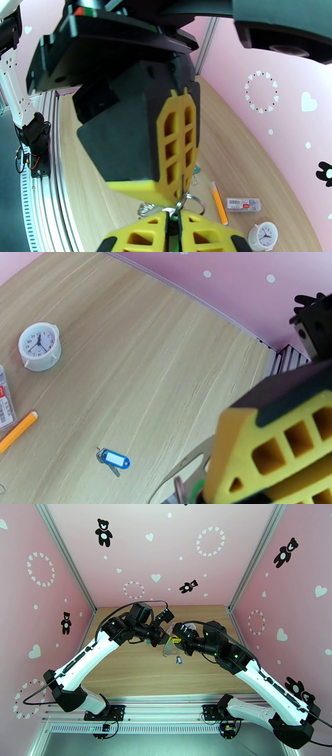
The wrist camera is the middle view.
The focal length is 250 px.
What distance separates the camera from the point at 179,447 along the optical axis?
0.441m

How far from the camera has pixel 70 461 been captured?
38.0 cm

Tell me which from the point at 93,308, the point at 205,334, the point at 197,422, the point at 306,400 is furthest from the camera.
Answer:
the point at 205,334

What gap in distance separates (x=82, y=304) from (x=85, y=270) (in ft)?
0.424

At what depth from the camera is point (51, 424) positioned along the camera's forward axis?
398 millimetres

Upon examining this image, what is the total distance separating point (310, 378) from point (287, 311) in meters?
0.630

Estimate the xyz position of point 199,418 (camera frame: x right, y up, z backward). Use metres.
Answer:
(0.064, -0.077, -0.479)

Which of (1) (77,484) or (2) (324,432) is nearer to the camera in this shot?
(2) (324,432)

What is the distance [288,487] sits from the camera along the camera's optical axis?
0.071 meters

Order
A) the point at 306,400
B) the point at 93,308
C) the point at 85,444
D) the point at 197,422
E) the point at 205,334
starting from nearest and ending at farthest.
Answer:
the point at 306,400 < the point at 85,444 < the point at 197,422 < the point at 93,308 < the point at 205,334

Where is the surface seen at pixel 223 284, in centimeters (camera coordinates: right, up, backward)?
(15.3, 26.0, -64.9)

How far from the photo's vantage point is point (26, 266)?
0.559 metres

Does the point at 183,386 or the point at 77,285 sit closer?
the point at 183,386

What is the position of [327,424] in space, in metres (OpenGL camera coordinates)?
(0.051, -0.014, -0.067)

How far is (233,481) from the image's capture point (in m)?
0.076

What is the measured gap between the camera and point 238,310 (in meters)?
0.685

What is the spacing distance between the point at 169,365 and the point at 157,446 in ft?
0.554

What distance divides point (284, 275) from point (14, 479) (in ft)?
2.367

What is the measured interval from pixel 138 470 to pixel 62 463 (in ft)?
0.430

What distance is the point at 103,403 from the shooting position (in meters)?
0.442

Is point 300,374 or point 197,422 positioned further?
point 197,422

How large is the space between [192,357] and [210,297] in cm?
25.9

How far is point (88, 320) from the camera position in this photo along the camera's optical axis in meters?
0.518
